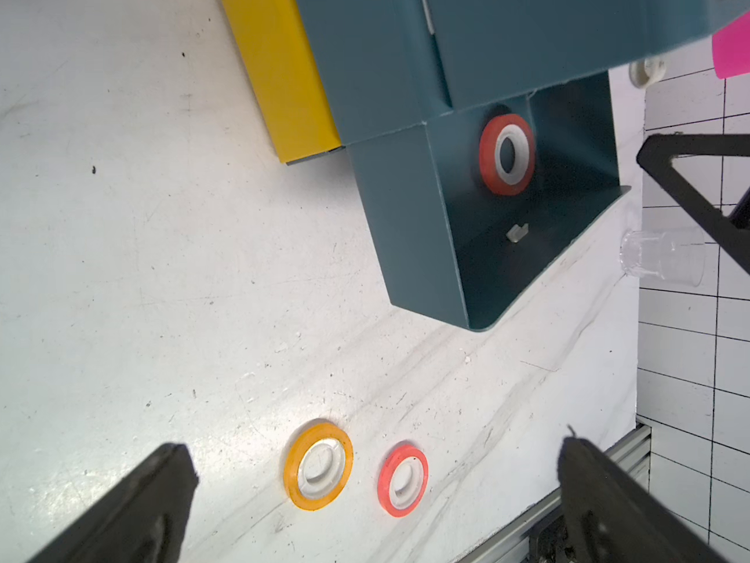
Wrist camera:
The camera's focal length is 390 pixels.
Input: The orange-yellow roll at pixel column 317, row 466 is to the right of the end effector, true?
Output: No
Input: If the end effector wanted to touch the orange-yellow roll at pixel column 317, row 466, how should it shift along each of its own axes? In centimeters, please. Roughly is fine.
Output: Shift 3 centimeters to the left, 19 centimeters down and 13 centimeters forward.
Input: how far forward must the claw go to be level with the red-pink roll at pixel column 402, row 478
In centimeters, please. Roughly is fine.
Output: 16 centimeters.
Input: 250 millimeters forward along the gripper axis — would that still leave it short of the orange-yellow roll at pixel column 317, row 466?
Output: No
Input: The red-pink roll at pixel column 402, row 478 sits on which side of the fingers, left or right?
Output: I'd say right.
